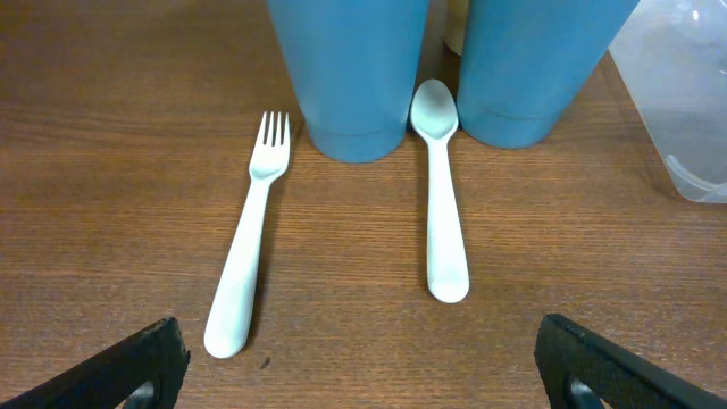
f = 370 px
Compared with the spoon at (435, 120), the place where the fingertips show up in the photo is lower.
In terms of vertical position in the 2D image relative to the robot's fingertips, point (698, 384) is further down.
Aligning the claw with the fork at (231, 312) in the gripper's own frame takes 7 cm left and 6 cm down.
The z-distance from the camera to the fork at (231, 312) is 19 cm.
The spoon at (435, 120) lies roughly 19 cm from the fingertips.
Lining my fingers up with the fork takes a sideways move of 7 cm left.
